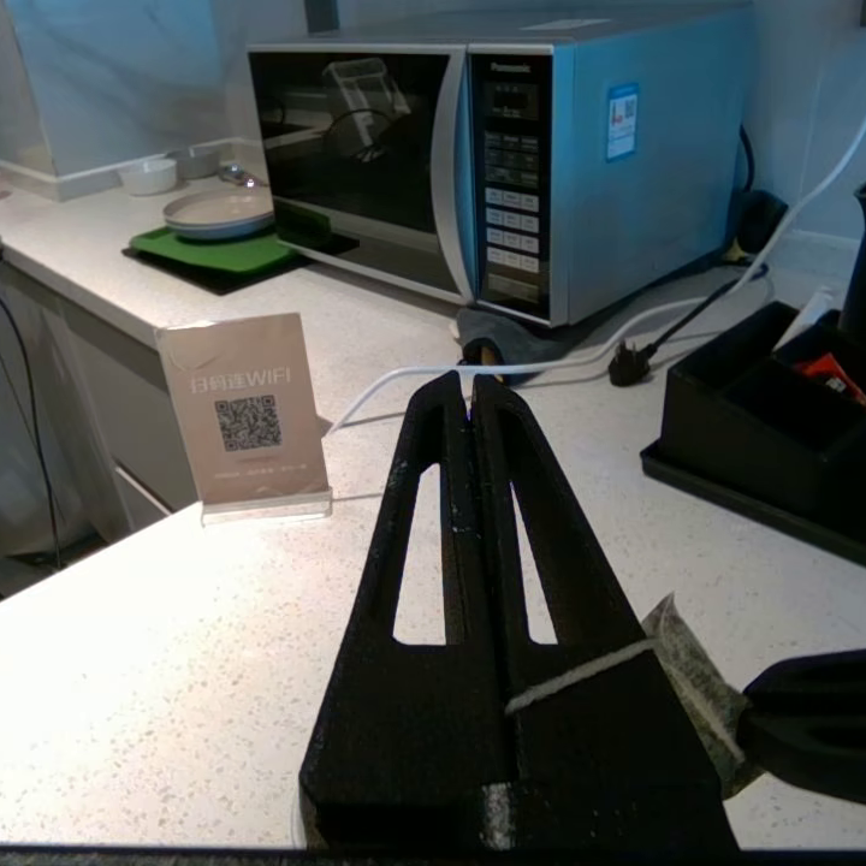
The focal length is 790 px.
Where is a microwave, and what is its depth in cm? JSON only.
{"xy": [502, 146], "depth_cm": 71.7}
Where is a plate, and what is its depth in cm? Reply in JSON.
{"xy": [219, 214], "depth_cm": 115.7}
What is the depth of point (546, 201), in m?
0.707
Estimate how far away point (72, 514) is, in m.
1.814
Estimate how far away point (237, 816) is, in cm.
39.6
